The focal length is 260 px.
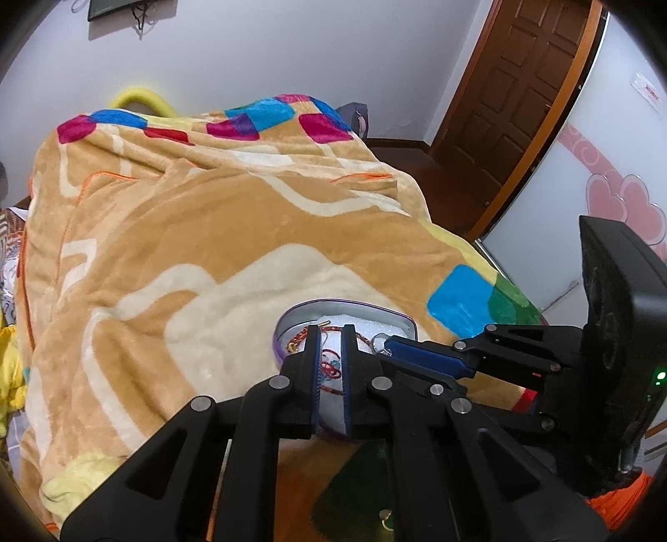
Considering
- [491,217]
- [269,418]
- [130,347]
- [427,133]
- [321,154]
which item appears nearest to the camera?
[269,418]

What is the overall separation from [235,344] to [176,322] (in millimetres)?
51

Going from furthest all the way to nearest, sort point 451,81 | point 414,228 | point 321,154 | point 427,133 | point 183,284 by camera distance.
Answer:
point 427,133 → point 451,81 → point 321,154 → point 414,228 → point 183,284

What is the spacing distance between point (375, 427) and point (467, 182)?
203.6 centimetres

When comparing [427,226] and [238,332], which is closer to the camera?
[238,332]

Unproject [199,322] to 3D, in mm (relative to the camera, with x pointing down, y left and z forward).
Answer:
(41, 103, 173)

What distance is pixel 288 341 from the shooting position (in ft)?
0.523

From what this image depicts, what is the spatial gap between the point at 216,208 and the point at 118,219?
0.453 feet

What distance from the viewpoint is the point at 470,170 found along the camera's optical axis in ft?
5.354

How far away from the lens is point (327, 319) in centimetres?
18.0

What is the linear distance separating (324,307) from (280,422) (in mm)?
118

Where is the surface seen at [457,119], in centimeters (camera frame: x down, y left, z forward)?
(-114.3, -94.8, 155.3)

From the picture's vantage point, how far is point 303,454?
133mm

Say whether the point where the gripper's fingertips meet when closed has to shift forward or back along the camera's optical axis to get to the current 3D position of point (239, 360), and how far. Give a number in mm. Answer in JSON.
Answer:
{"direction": "forward", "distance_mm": 36}

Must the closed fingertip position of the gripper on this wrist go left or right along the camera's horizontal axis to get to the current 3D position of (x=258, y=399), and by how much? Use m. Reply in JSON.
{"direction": "left", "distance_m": 0.023}

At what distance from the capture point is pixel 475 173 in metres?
1.603

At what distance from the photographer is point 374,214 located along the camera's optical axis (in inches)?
11.70

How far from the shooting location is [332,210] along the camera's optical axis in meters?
0.274

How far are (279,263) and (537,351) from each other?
20.5 centimetres

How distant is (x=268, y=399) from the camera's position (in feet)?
0.229

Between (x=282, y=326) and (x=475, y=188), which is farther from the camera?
(x=475, y=188)

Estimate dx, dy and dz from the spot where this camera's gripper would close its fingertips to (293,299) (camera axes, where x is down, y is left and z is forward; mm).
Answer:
(-9, 33, 78)

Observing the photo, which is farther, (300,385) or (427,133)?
(427,133)

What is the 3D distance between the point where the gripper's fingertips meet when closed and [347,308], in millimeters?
56

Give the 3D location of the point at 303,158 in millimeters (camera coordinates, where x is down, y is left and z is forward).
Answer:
(-224, 61, 486)

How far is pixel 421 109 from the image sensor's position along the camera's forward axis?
160.7 centimetres

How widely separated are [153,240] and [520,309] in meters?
0.414
